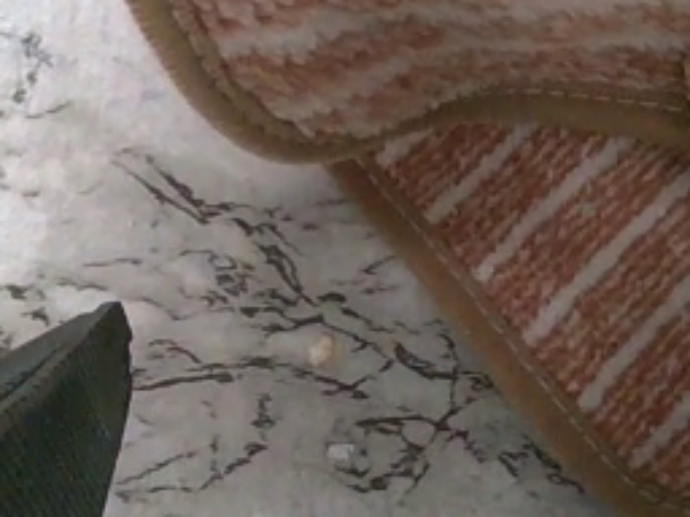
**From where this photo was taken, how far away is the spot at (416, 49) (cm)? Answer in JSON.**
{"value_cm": 15.4}

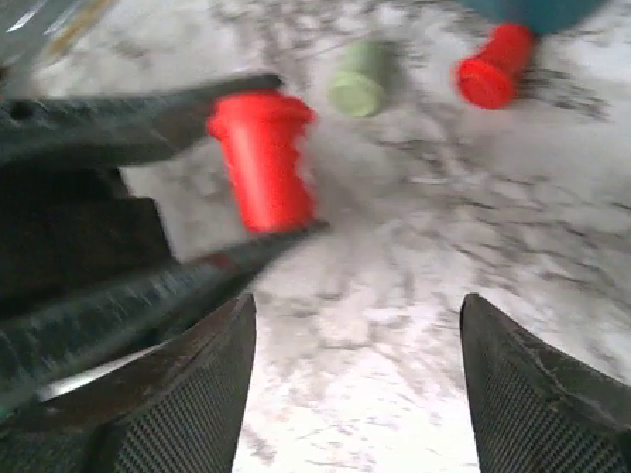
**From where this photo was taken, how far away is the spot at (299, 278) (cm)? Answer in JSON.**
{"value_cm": 35.3}

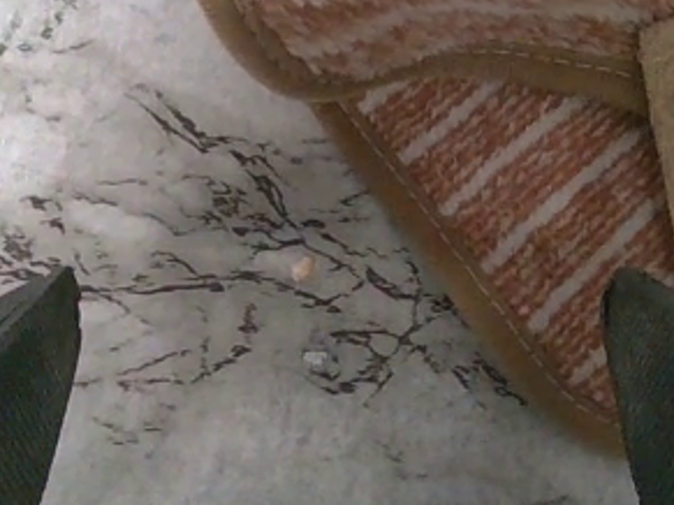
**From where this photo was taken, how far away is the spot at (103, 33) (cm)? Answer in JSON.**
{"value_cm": 18.8}

